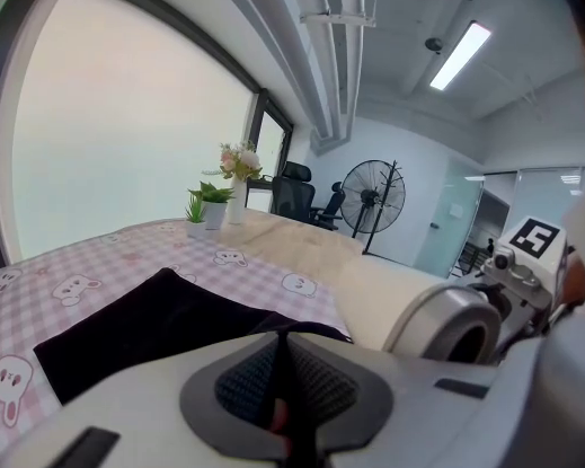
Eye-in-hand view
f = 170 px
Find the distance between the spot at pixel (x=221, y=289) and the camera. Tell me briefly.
About 28 cm from the camera.

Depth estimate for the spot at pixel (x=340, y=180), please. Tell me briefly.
About 309 cm.

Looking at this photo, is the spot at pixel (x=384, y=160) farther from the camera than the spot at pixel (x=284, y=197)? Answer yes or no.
yes

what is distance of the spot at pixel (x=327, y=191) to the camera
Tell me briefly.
About 317 cm from the camera.

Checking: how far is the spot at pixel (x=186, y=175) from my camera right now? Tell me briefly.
The camera is 100 cm from the spot at pixel (x=186, y=175).

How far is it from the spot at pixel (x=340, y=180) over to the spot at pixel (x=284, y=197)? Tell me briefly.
Close to 179 cm.

